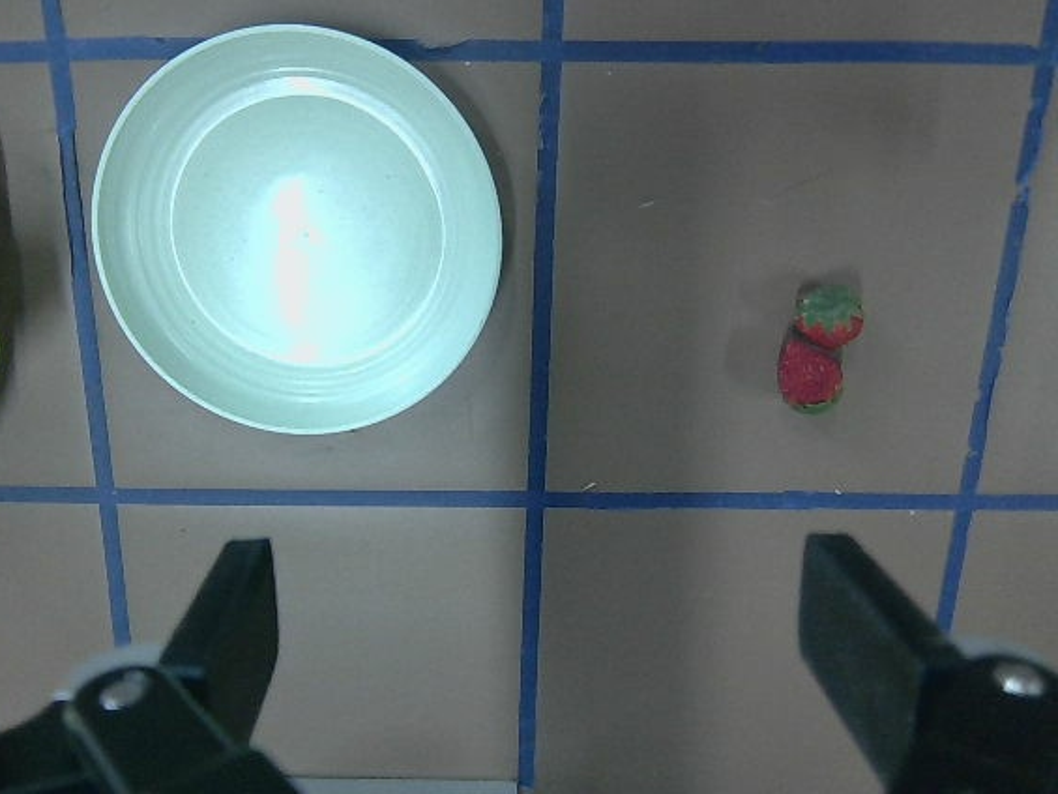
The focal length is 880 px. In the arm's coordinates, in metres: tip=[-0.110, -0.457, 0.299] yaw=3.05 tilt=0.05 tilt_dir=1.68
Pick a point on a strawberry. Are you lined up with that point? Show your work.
Strawberry: at (826, 308)
Spot straight below the gripper: (503, 274)
Gap right in the image ~ 0.159 m
Gap up in the image ~ -0.019 m
Image right, in the arm's axes = (cos(yaw), sin(yaw)) = (cos(3.05), sin(3.05)) = (-0.996, 0.091)
Image up, in the arm's axes = (-sin(yaw), cos(yaw)) = (-0.091, -0.996)
Move = gap right * image right + gap up * image up = 0.159 * (-0.996, 0.091) + (-0.019) * (-0.091, -0.996) = (-0.157, 0.033) m
New position = tip + move = (-0.110, -0.457) + (-0.157, 0.033) = (-0.267, -0.424) m
Distance to move = sqrt((-0.157)**2 + 0.033**2) = 0.160 m
Lined up (within 0.02 m)? 0.160 >= 0.02, so no
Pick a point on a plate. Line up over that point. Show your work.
Plate: at (298, 208)
Spot straight below the gripper: (503, 274)
Gap right in the image ~ -0.100 m
Gap up in the image ~ 0.033 m
Image right, in the arm's axes = (cos(yaw), sin(yaw)) = (cos(3.05), sin(3.05)) = (-0.996, 0.091)
Image up, in the arm's axes = (-sin(yaw), cos(yaw)) = (-0.091, -0.996)
Move = gap right * image right + gap up * image up = -0.100 * (-0.996, 0.091) + 0.033 * (-0.091, -0.996) = (0.097, -0.042) m
New position = tip + move = (-0.110, -0.457) + (0.097, -0.042) = (-0.013, -0.499) m
Distance to move = sqrt(0.097**2 + (-0.042)**2) = 0.106 m
Already lined up (within 0.02 m)? 0.106 >= 0.02, so no
